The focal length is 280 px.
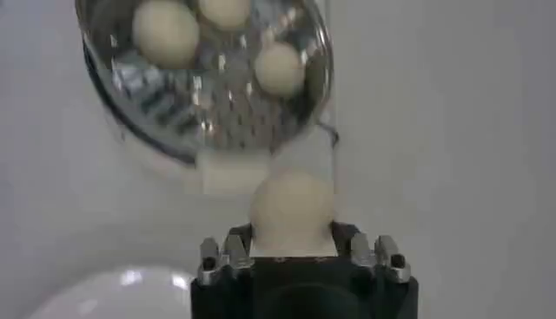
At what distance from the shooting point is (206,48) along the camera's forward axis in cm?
38.0

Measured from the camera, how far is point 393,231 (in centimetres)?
46.8

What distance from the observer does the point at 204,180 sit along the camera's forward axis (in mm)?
297

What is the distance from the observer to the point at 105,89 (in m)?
0.30

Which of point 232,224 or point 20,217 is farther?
point 232,224

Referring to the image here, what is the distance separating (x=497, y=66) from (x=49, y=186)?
61.5 cm

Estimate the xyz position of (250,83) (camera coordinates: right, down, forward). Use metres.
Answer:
(-0.041, -0.113, 0.399)

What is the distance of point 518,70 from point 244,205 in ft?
1.42

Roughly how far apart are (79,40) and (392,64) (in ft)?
1.75

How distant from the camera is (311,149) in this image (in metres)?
0.61

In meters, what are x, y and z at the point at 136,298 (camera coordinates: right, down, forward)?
(-0.202, 0.191, 0.396)

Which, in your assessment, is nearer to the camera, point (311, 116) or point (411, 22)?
point (311, 116)

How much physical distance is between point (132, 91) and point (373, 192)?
1.365ft

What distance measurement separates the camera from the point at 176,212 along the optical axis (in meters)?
0.46

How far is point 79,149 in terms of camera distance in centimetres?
41.4

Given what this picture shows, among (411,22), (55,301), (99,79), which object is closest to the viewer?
(99,79)

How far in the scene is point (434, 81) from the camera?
43.4 centimetres

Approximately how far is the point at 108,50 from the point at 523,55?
48.3cm

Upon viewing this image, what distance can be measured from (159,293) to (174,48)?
33.9 cm

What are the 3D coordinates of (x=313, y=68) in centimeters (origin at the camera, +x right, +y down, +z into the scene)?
(4.7, -13.4, 40.1)

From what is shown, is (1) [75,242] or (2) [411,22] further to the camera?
(2) [411,22]

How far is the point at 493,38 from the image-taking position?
36.3 centimetres

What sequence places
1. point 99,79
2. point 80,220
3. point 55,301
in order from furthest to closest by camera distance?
point 80,220, point 55,301, point 99,79
